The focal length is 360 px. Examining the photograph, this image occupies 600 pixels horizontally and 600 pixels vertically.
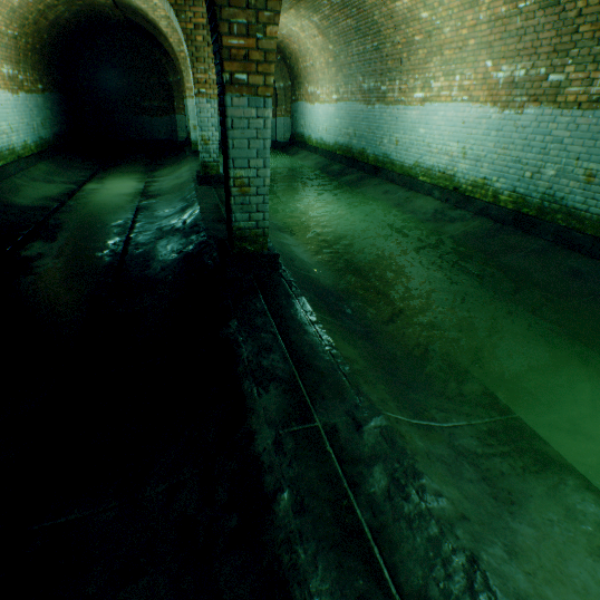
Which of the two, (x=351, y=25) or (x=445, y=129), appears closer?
(x=445, y=129)

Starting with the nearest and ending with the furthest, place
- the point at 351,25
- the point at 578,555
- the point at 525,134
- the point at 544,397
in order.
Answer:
1. the point at 578,555
2. the point at 544,397
3. the point at 525,134
4. the point at 351,25

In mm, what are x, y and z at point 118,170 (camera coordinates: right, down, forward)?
(-6390, -4590, 12085)

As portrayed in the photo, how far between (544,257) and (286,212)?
15.4 feet

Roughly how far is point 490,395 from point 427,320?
1.35m

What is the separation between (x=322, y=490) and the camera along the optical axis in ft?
6.13

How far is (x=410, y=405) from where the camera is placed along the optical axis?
2.71m

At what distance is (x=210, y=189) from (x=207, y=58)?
8.42 feet

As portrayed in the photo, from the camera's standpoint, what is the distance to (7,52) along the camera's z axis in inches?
337

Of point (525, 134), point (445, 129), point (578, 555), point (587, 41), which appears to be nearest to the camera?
point (578, 555)

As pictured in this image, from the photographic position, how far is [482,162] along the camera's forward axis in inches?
265

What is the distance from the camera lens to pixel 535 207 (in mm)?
5874

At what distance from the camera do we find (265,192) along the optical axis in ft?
12.2

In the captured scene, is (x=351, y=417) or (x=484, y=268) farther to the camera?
(x=484, y=268)

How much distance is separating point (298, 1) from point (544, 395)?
1106 cm

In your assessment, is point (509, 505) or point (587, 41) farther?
point (587, 41)

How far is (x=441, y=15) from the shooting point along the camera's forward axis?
264 inches

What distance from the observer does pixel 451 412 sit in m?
2.81

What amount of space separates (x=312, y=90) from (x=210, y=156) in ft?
27.3

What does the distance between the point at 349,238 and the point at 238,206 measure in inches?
136

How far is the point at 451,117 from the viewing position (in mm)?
7304

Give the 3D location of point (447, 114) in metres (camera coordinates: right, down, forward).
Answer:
(3.05, -3.87, 7.38)

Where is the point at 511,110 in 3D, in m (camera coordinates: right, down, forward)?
(3.54, -3.19, 6.02)
